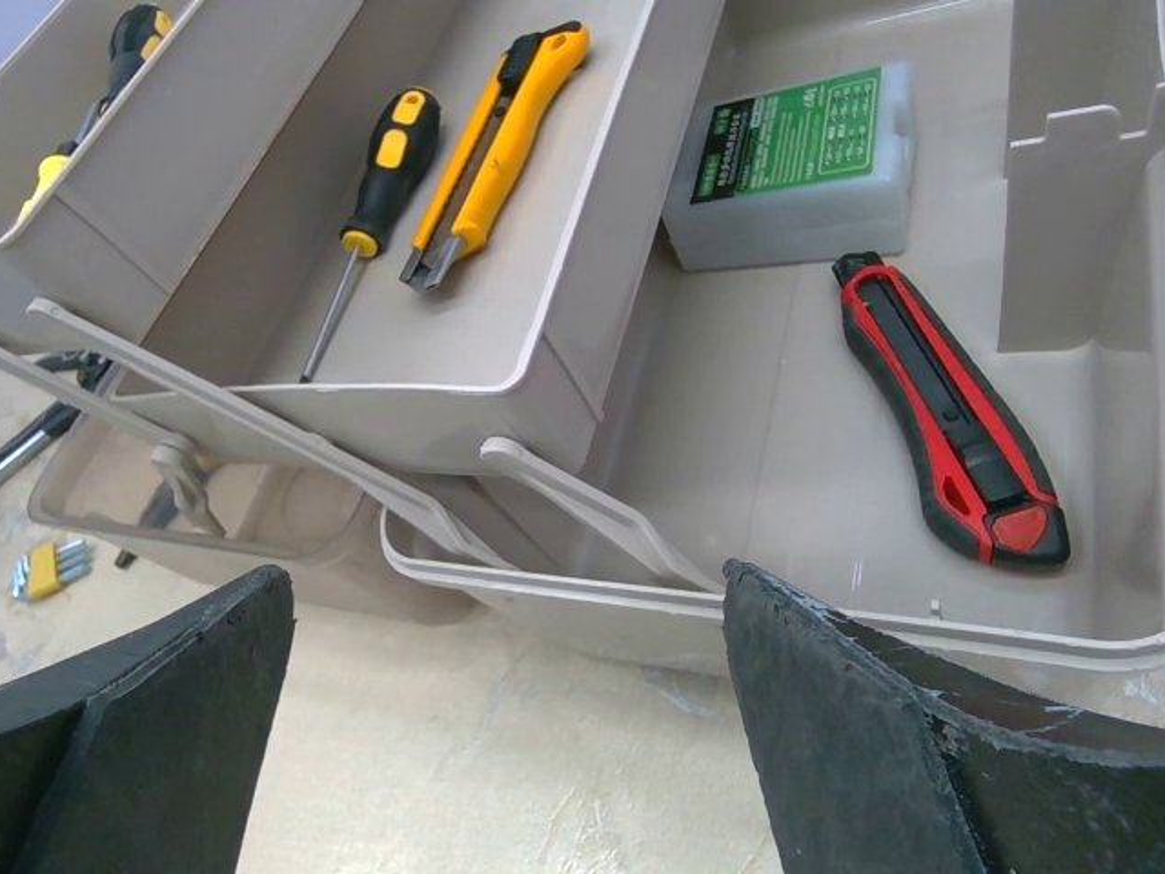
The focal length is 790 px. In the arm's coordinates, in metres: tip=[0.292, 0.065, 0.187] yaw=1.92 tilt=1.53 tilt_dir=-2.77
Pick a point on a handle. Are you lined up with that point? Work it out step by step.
Handle: pixel (405, 141)
Spot straight below the gripper: (744, 818)
Gap right in the picture: about -0.052 m
Gap up in the picture: about 0.228 m
Picture right, in the arm's axes = (cos(yaw), sin(yaw)) = (cos(1.92), sin(1.92)) = (-0.342, 0.940)
Picture up, in the arm's axes = (-sin(yaw), cos(yaw)) = (-0.940, -0.342)
Move = gap right * picture right + gap up * picture up = -0.052 * (-0.342, 0.940) + 0.228 * (-0.940, -0.342) = (-0.197, -0.127) m
New position = tip + move = (0.292, 0.065) + (-0.197, -0.127) = (0.095, -0.062) m
Length of the move = sqrt((-0.197)^2 + (-0.127)^2) = 0.234 m
Lined up (within 0.02 m)? 0.234 >= 0.02, so no
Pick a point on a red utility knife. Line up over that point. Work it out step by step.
Red utility knife: pixel (994, 514)
Spot straight below the gripper: (744, 818)
Gap right in the picture: about 0.105 m
Gap up in the picture: about 0.076 m
Picture right, in the arm's axes = (cos(yaw), sin(yaw)) = (cos(1.92), sin(1.92)) = (-0.342, 0.940)
Picture up, in the arm's axes = (-sin(yaw), cos(yaw)) = (-0.940, -0.342)
Move = gap right * picture right + gap up * picture up = 0.105 * (-0.342, 0.940) + 0.076 * (-0.940, -0.342) = (-0.107, 0.073) m
New position = tip + move = (0.292, 0.065) + (-0.107, 0.073) = (0.185, 0.138) m
Length of the move = sqrt((-0.107)^2 + 0.073^2) = 0.130 m
Lined up before moving (within 0.02 m)? 0.130 >= 0.02, so no
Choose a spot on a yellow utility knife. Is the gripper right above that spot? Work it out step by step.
Yellow utility knife: pixel (545, 55)
Spot straight below the gripper: (744, 818)
Gap right in the picture: about 0.010 m (as if seen from straight overhead; perspective puts the point's pixel left of the landing spot)
Gap up in the picture: about 0.247 m
Picture right, in the arm's axes = (cos(yaw), sin(yaw)) = (cos(1.92), sin(1.92)) = (-0.342, 0.940)
Picture up, in the arm's axes = (-sin(yaw), cos(yaw)) = (-0.940, -0.342)
Move = gap right * picture right + gap up * picture up = 0.010 * (-0.342, 0.940) + 0.247 * (-0.940, -0.342) = (-0.236, -0.075) m
New position = tip + move = (0.292, 0.065) + (-0.236, -0.075) = (0.056, -0.010) m
Length of the move = sqrt((-0.236)^2 + (-0.075)^2) = 0.248 m
Lined up (within 0.02 m)? 0.248 >= 0.02, so no
